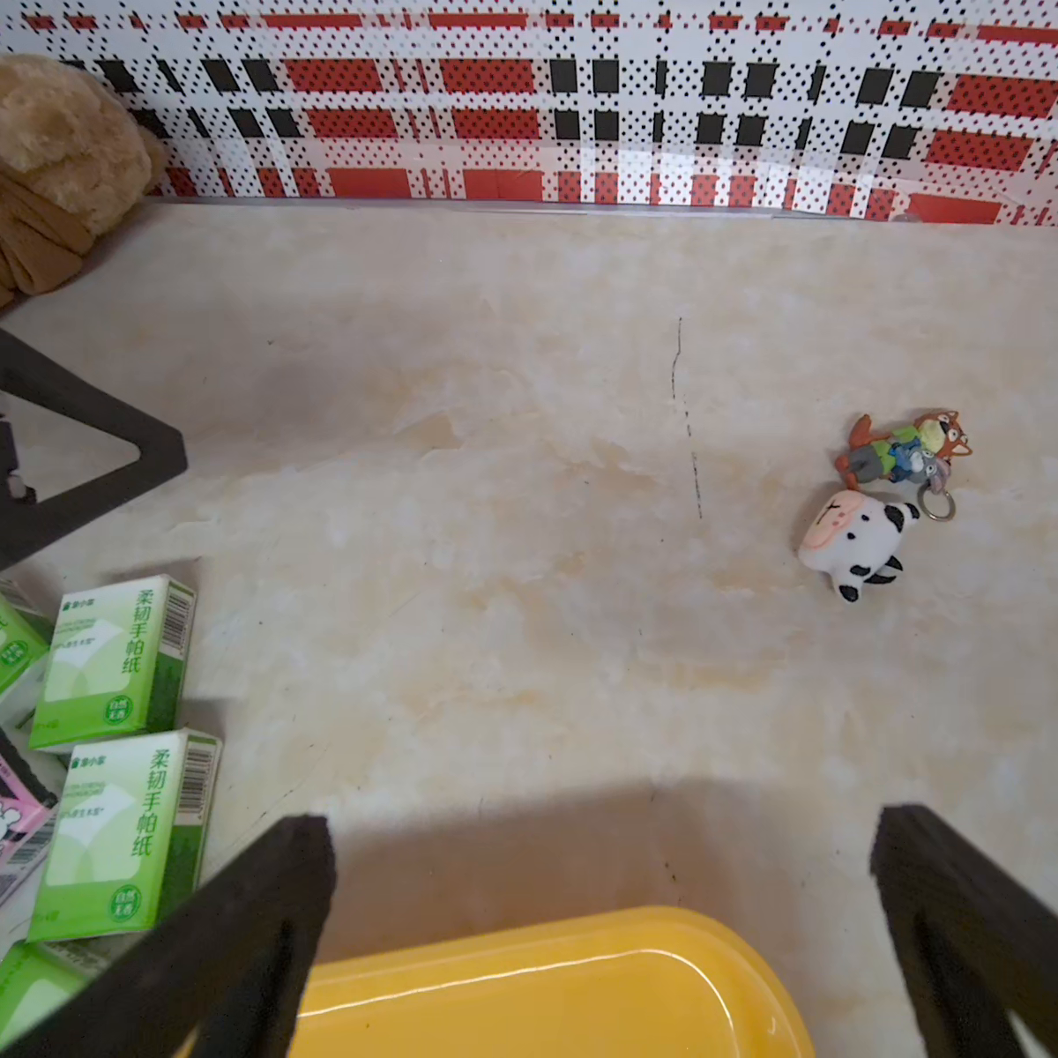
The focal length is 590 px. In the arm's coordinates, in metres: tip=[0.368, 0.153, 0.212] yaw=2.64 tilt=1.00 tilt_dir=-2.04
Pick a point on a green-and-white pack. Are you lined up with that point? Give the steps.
Green-and-white pack: pixel (123, 865)
Where the gripper would land if lowered vertically: (614, 888)
Error right in the picture ~ -0.217 m
Error up in the picture ~ 0.004 m
Picture right, in the arm's axes = (cos(yaw), sin(yaw)) = (cos(2.64), sin(2.64)) = (-0.877, 0.481)
Picture up, in the arm's axes = (-sin(yaw), cos(yaw)) = (-0.481, -0.877)
Move = error right * picture right + error up * picture up = -0.217 * (-0.877, 0.481) + 0.004 * (-0.481, -0.877) = (0.188, -0.108) m
Target = tip + move = (0.368, 0.153) + (0.188, -0.108) = (0.556, 0.045) m
Length of the move = sqrt(0.188**2 + (-0.108)**2) = 0.217 m
Lined up (within 0.02 m)? 0.217 >= 0.02, so no
